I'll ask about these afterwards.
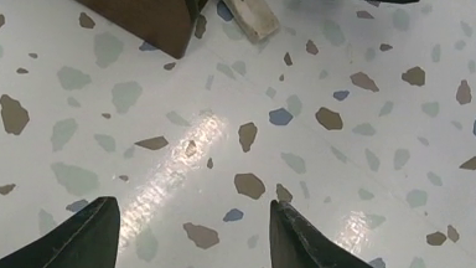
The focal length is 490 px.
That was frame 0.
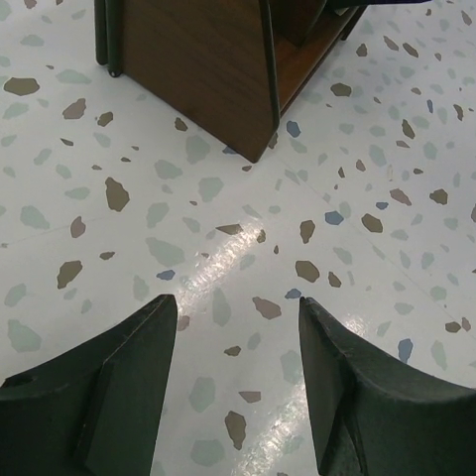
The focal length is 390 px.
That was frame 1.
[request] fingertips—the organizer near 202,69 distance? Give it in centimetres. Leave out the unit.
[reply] 16.3
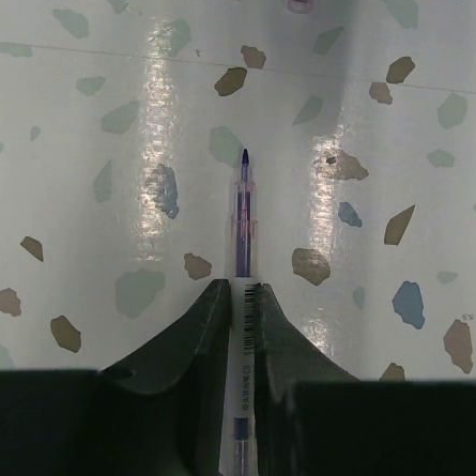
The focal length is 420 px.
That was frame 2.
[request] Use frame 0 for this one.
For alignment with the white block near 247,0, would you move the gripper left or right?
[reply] right
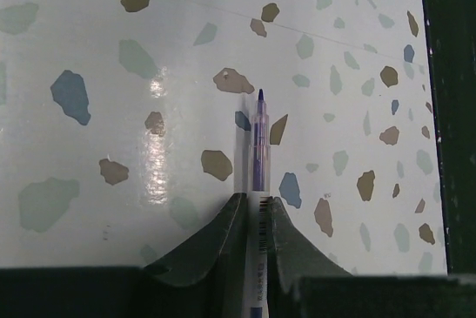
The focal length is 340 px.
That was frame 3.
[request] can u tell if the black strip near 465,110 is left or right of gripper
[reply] right
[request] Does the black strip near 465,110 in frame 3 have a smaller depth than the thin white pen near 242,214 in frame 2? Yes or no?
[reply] No.
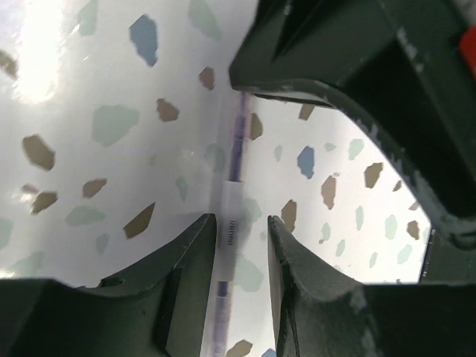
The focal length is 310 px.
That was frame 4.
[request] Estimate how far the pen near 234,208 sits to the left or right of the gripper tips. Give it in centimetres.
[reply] left 0.3
